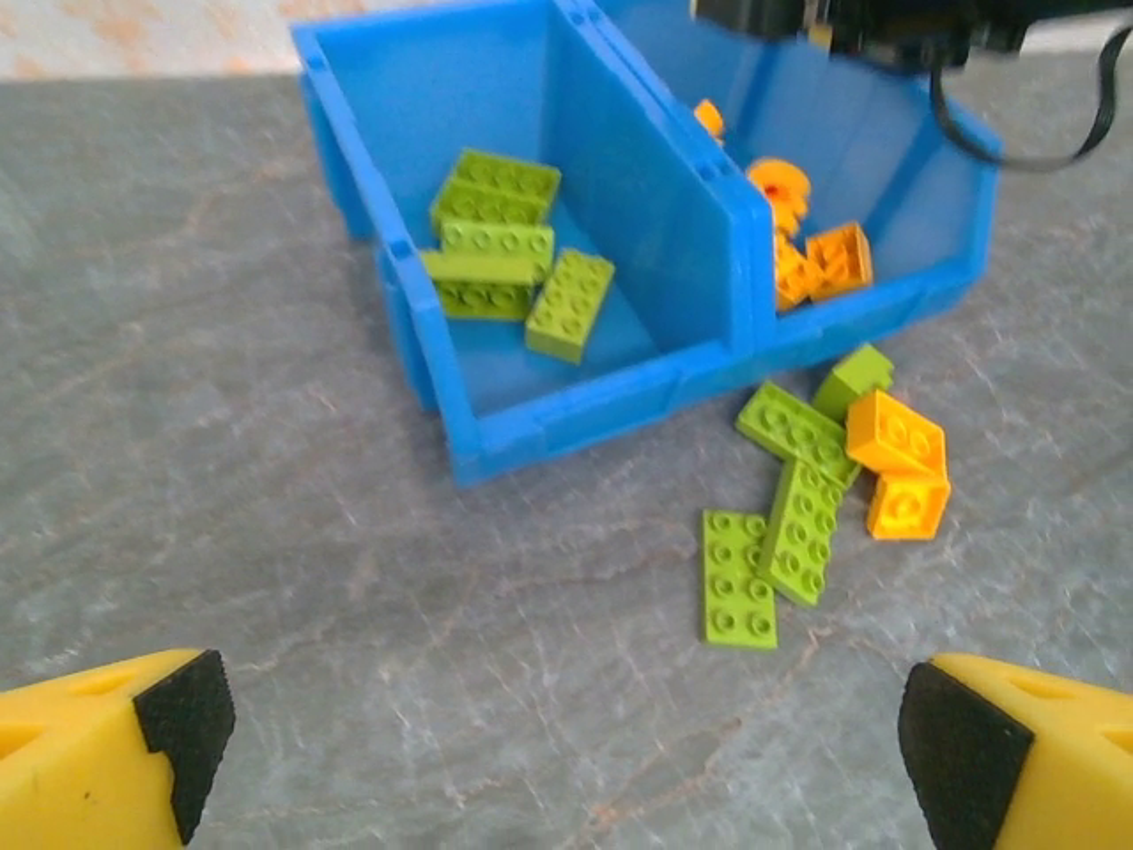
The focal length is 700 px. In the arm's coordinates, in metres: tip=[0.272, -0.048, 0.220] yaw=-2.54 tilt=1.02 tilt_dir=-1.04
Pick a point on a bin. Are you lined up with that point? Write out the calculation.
Bin: pixel (585, 399)
Where the gripper would land if it went straight down: (513, 806)
Error right in the image: about 0.025 m
Error up in the image: about 0.158 m
Image right, in the arm's axes = (cos(yaw), sin(yaw)) = (cos(-2.54), sin(-2.54)) = (-0.824, -0.566)
Image up, in the arm's axes = (-sin(yaw), cos(yaw)) = (0.566, -0.824)
Move = error right * image right + error up * image up = 0.025 * (-0.824, -0.566) + 0.158 * (0.566, -0.824) = (0.069, -0.144) m
Goal = tip + move = (0.272, -0.048) + (0.069, -0.144) = (0.341, -0.192) m
Length of the move = sqrt(0.069^2 + (-0.144)^2) = 0.160 m
Lined up (within 0.02 m)? 0.160 >= 0.02, so no
